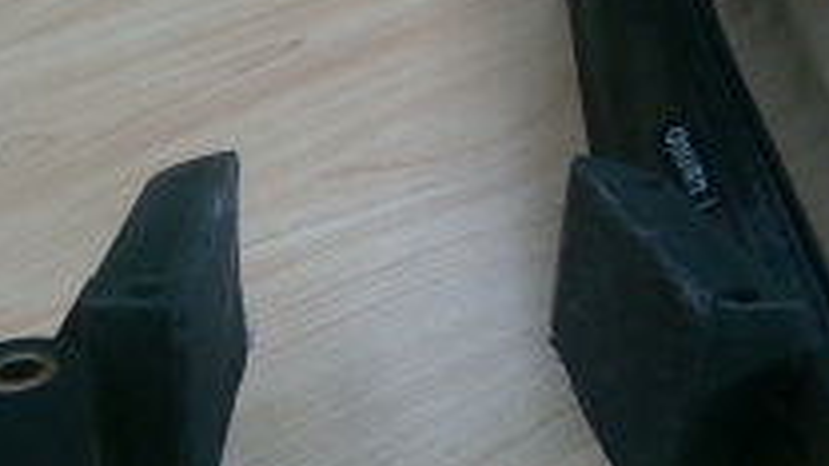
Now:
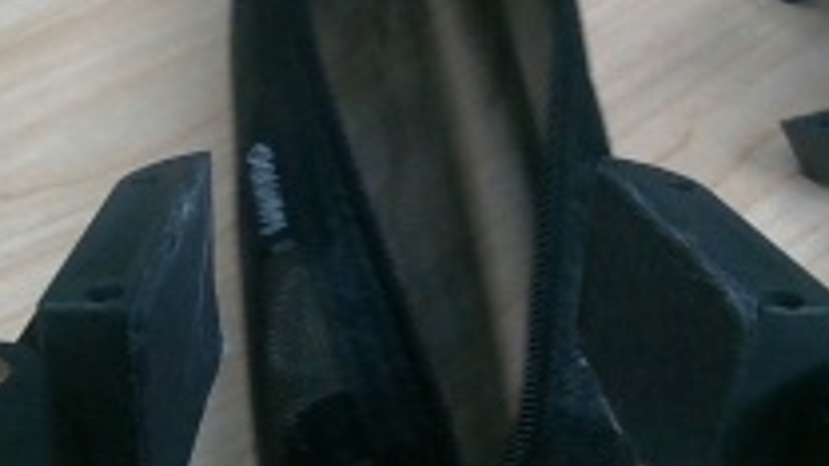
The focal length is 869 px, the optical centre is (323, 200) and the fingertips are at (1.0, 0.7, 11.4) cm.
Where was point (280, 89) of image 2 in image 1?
[686, 79]
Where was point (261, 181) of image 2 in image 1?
[682, 155]
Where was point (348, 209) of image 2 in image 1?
[768, 176]
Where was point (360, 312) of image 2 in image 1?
[784, 254]
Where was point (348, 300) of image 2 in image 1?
[774, 245]
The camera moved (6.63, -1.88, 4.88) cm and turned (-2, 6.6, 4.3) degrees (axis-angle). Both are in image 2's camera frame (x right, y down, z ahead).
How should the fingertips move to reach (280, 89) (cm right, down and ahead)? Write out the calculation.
Same point in image 1: (686, 79)
Lens distortion: small
Without the rotation = (686, 79) rotated by (2, -6.6, -4.3) degrees = (564, 31)
Shift in x = 564 − 280 = 284 px
Pixels from centre = 564 − 323 = 241 px
Depth = (focal length × move right − pixels from centre × move ahead) / shift = (869 × 6.63 − 241 × 4.88) / 284 = (5761.47 − 1176.08) / 284 = 4585.39 / 284 = 16.1 cm
Right of the camera = (x − centre x) × depth / focal length = (280 − 323) × 16.1 / 869 = -0.8 cm
Down from the camera = (y − centre y) × depth / focal length = (89 − 200) × 16.1 / 869 = -2.1 cm
Offset = (right, down, depth) − fingertips = (-0.8, -2.1, 16.1) − (1.0, 0.7, 11.4) = (-1.8, -2.8, 4.7) cm
Between the fingers? no
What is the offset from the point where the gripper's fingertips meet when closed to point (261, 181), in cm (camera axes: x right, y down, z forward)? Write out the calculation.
Same point in image 1: (682, 155)
Lens distortion: small
Without the rotation = (682, 155) rotated by (2, -6.6, -4.3) degrees = (565, 105)
Shift in x = 565 − 261 = 304 px
Pixels from centre = 565 − 323 = 242 px
Depth = (focal length × move right − pixels from centre × move ahead) / shift = (869 × 6.63 − 242 × 4.88) / 304 = (5761.47 − 1180.96) / 304 = 4580.51 / 304 = 15.1 cm
Right of the camera = (x − centre x) × depth / focal length = (261 − 323) × 15.1 / 869 = -1.1 cm
Down from the camera = (y − centre y) × depth / focal length = (181 − 200) × 15.1 / 869 = -0.3 cm
Offset = (right, down, depth) − fingertips = (-1.1, -0.3, 15.1) − (1.0, 0.7, 11.4) = (-2.1, -1.0, 3.7) cm
Between the fingers? no
